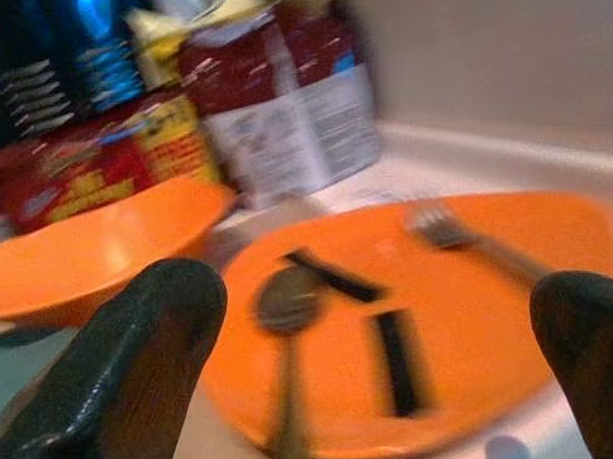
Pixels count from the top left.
Query: Depth reading at the spot at column 590, row 190? (in centimeters) Spell it out.
Result: Thirty centimetres
Query: Determine whether the spot at column 366, row 28 or the spot at column 67, row 391 is closer to the camera.
Result: The spot at column 67, row 391
Query: What's the camera-distance offset of the spot at column 243, row 281 beyond the spot at column 612, row 293? (in centimeters) Spell it out.
Result: Twenty-six centimetres
Query: What's the depth of the spot at column 90, row 197 in this frame? (in centimeters) Spell it out.
Result: Forty-six centimetres
Query: is the camera less than 20 centimetres away from the spot at column 199, row 285
Result: Yes
